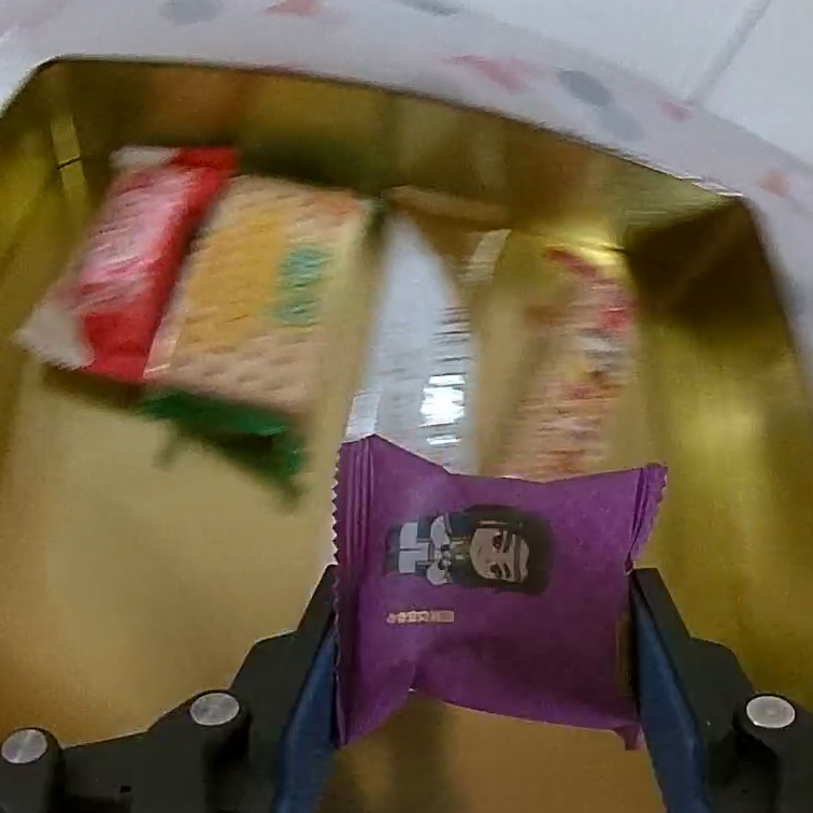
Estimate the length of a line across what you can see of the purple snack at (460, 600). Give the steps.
Real span: about 4.6 cm
Opposite edges: (336, 588), (624, 617)
Span in the image = sqrt((624 - 336)^2 + (617 - 588)^2) = 289 px
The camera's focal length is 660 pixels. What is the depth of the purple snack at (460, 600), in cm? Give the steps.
Depth = focal length * real span / span in the image = 660 * 4.6 / 289 = 10.5 cm
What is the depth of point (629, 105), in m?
0.331
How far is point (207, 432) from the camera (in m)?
0.183
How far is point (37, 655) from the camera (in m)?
0.138
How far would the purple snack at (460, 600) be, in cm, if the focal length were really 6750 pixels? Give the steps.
Depth = focal length * real span / span in the image = 6750 * 4.6 / 289 = 107.4 cm
